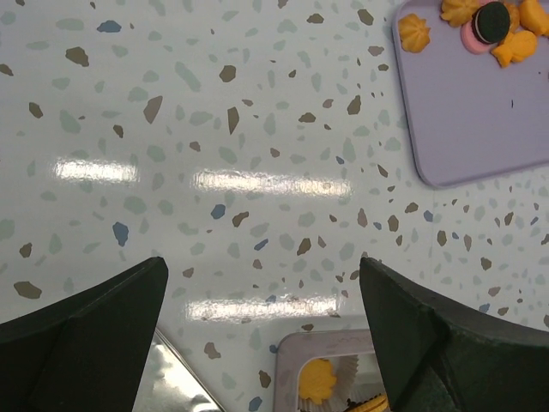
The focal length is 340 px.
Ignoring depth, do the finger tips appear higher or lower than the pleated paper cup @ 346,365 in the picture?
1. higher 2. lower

1

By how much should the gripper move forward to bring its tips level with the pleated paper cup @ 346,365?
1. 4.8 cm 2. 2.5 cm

2

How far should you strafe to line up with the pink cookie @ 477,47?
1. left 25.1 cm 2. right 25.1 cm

2

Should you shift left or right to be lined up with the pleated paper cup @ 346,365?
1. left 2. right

2

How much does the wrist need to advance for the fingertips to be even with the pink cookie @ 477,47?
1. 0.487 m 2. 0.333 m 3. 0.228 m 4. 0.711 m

2

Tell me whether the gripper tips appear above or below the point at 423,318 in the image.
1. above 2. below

1

